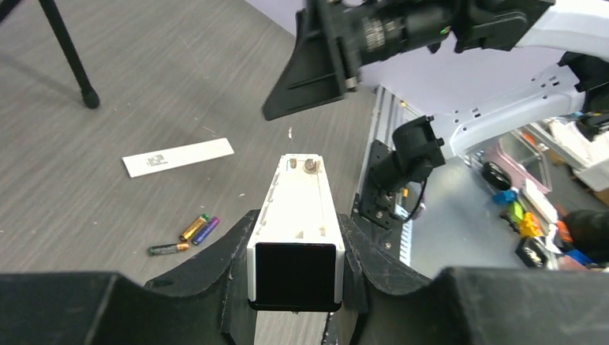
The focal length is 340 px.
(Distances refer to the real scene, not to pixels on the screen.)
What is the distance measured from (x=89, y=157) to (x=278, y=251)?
394 millimetres

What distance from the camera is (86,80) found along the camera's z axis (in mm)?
405

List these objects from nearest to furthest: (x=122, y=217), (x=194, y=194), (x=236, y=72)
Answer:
(x=122, y=217) < (x=194, y=194) < (x=236, y=72)

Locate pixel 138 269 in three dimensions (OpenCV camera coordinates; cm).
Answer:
(-18.1, 10.6, 36.7)

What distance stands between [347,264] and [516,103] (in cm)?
50.3

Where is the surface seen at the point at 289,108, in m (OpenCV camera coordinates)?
(-0.015, -0.060, 0.321)

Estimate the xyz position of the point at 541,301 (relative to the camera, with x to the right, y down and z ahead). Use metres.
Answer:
(0.022, 0.012, 0.032)

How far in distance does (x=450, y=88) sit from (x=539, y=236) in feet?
1.370

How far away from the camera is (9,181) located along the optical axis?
1.140ft

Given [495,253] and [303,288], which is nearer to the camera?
[303,288]

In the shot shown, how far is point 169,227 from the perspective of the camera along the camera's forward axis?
1.338 feet

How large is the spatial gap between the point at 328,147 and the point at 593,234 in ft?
9.795

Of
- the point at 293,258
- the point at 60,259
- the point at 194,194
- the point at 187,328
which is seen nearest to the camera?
the point at 187,328

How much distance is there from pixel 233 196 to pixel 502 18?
1.221ft

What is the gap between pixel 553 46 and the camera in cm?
37.5

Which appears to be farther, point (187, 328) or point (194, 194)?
point (194, 194)

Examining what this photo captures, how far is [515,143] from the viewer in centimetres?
105.2

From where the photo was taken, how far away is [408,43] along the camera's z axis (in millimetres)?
337

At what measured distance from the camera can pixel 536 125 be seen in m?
1.247

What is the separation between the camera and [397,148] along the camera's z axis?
1.869ft

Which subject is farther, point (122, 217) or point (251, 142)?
point (251, 142)

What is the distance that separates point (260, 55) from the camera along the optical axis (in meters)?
0.677

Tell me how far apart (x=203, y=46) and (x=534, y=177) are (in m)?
0.944
